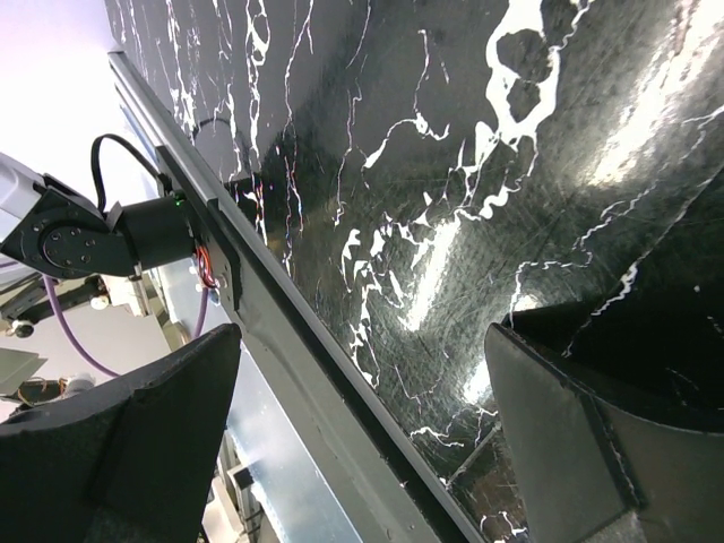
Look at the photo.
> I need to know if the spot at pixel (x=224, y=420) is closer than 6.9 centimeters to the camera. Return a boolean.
false
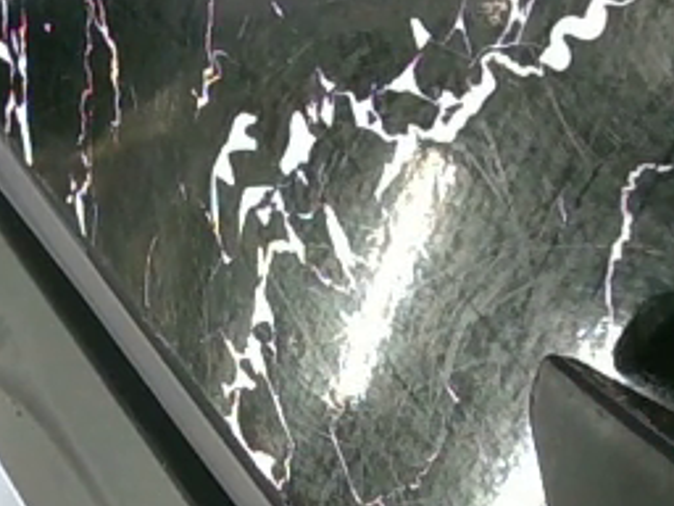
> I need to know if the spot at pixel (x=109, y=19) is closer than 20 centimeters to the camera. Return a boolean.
false
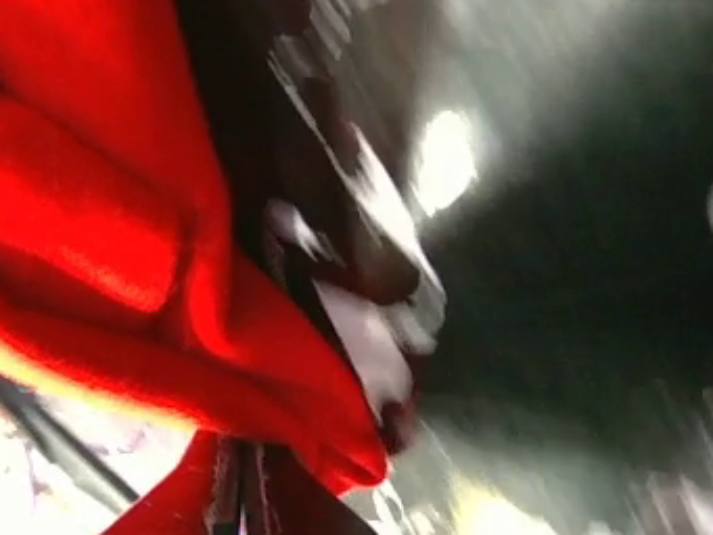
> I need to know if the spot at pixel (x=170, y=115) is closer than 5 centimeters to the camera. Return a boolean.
false
